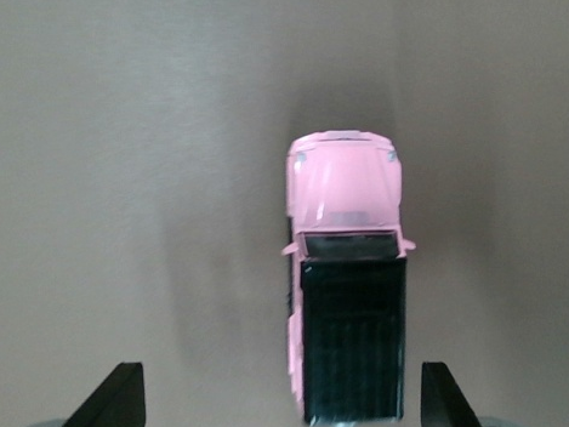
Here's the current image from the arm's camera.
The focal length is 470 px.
Q1. distance from camera to the spot at 516,129 (meters)?
A1. 0.22 meters

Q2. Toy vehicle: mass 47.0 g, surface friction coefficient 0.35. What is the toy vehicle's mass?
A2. The toy vehicle's mass is 47.0 g.

Q3. Order the pink jeep toy at 346,292 and the spot at 81,371 by distance to the camera: which is closest?
A3. the pink jeep toy at 346,292

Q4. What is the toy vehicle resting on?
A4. The toy vehicle is on a plain grey surface.

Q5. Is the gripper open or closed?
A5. The gripper is open.

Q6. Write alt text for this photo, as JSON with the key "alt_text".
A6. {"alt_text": "A pink and black toy vehicle on a plain grey surface, seen from above near two dark gripper fingers."}

Q7. How far is the spot at 428,53 away from the pink jeep toy at 346,292 (meters)?
A7. 0.12 meters

